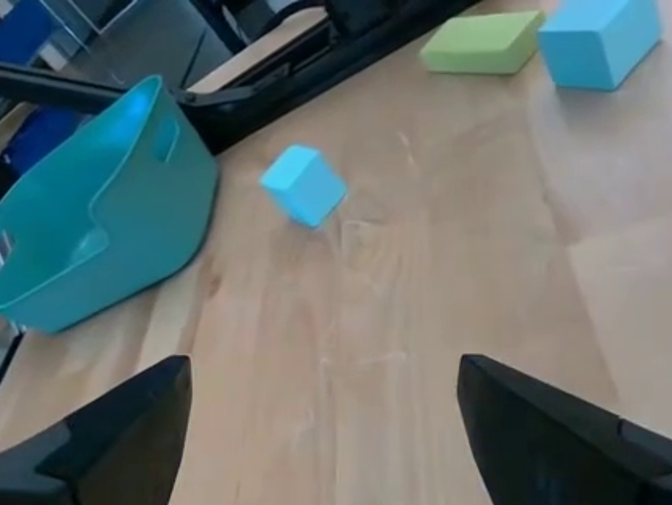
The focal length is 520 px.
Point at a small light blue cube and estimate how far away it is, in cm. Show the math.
Pixel: (303, 187)
Opposite edges: (278, 158), (330, 211)
Span in pixels = √((330 − 278)² + (211 − 158)²) = 74 px
Real span ≈ 4.0 cm
Depth = focal length × real span ÷ span in pixels = 520 × 4.0 ÷ 74 = 28.1 cm
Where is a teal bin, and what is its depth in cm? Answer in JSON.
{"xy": [101, 218], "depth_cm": 29.5}
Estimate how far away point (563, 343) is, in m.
0.162
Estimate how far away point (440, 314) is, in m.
0.198
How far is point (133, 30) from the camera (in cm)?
447.4
